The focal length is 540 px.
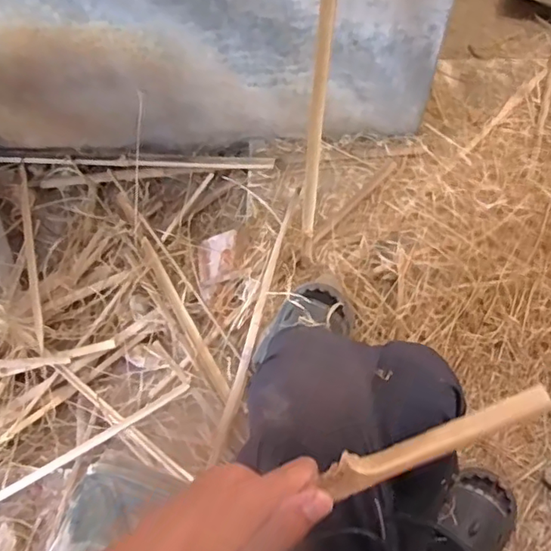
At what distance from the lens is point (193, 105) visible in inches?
42.62

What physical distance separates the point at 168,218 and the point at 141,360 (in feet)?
1.015

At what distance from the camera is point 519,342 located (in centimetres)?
94.3

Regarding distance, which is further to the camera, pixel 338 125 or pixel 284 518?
pixel 338 125

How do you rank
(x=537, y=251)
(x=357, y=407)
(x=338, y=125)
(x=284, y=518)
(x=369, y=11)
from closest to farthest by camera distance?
(x=284, y=518), (x=357, y=407), (x=369, y=11), (x=537, y=251), (x=338, y=125)

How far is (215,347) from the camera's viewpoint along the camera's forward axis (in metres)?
1.009

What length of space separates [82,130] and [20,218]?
226 mm

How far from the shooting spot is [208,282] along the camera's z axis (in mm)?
1049

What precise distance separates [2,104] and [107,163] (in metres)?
0.220

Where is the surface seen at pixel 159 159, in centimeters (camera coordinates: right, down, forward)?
(-24.9, -25.3, 118.1)

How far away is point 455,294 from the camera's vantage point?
96.4cm

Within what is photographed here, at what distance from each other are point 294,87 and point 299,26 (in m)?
0.153

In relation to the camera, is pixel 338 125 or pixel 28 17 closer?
pixel 28 17

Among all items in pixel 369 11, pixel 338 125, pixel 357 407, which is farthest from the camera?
pixel 338 125

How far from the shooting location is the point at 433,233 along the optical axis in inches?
40.27

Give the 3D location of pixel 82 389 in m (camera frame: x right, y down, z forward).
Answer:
(-0.350, 0.207, 1.014)

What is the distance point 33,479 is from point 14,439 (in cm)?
8.0

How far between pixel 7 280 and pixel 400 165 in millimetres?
813

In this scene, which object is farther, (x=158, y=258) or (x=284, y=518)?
(x=158, y=258)

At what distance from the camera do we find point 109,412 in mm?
973

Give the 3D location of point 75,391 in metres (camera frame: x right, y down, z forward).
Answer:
(-0.361, 0.210, 1.013)

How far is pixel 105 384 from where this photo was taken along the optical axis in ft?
3.358

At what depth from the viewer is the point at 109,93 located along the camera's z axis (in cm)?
107.7
